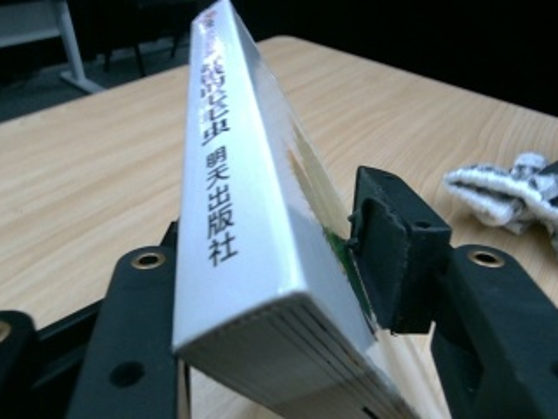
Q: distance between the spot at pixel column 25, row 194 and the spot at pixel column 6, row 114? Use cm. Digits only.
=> 165.4
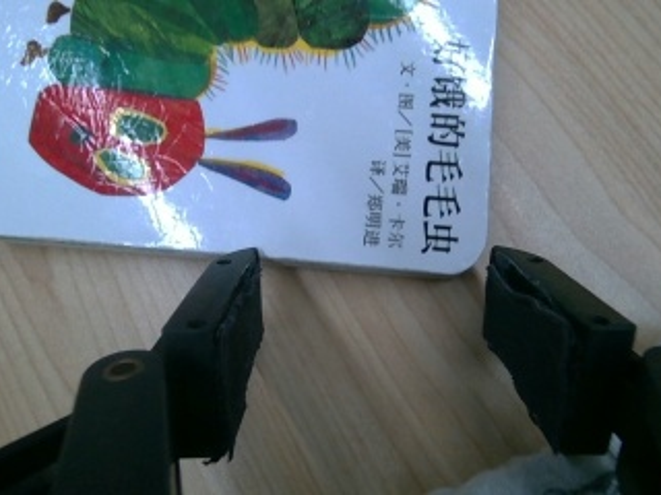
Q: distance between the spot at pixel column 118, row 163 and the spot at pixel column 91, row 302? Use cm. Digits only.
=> 3.6
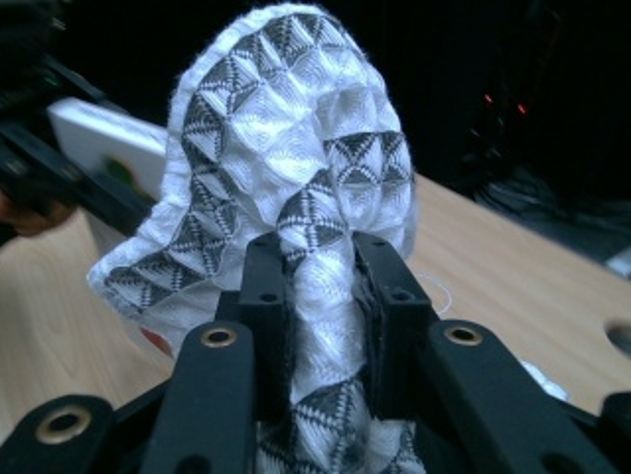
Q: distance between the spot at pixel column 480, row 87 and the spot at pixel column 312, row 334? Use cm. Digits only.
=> 164.0
